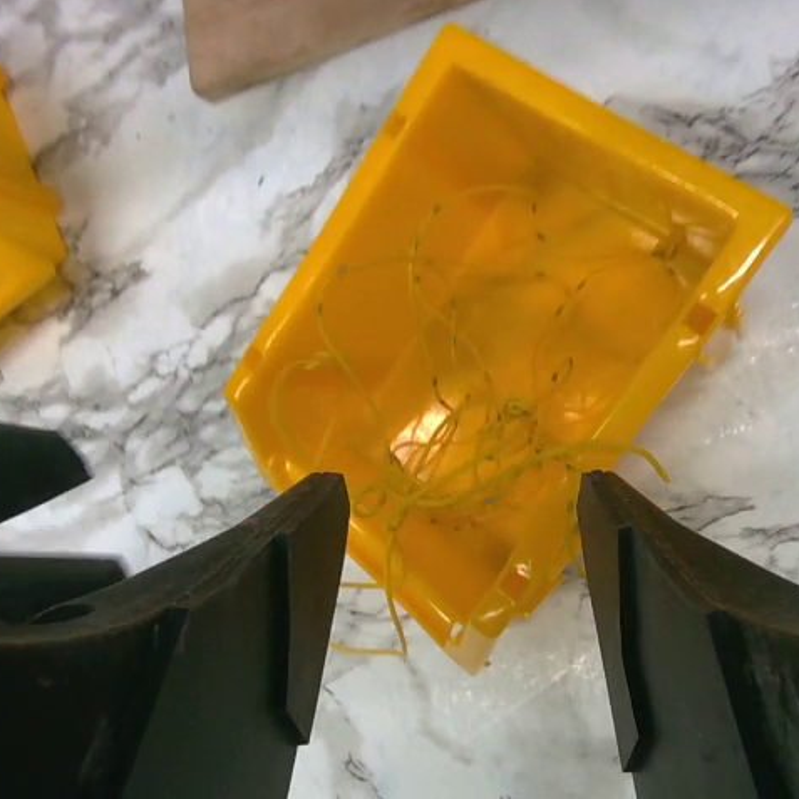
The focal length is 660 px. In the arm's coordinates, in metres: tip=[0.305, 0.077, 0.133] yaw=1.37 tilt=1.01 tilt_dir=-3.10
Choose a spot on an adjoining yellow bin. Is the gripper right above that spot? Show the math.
Adjoining yellow bin: at (526, 263)
Going straight down, the gripper lands at: (581, 475)
Error right in the image ≈ -0.018 m
Error up in the image ≈ 0.085 m
Image right, in the arm's axes = (cos(yaw), sin(yaw)) = (cos(1.37), sin(1.37)) = (0.199, 0.980)
Image up, in the arm's axes = (-sin(yaw), cos(yaw)) = (-0.980, 0.199)
Move = error right * image right + error up * image up = -0.018 * (0.199, 0.980) + 0.085 * (-0.980, 0.199) = (-0.087, -0.001) m
Target = tip + move = (0.305, 0.077) + (-0.087, -0.001) = (0.218, 0.076) m
Length of the move = sqrt((-0.087)^2 + (-0.001)^2) = 0.087 m
Lined up (within 0.02 m)? 0.087 >= 0.02, so no
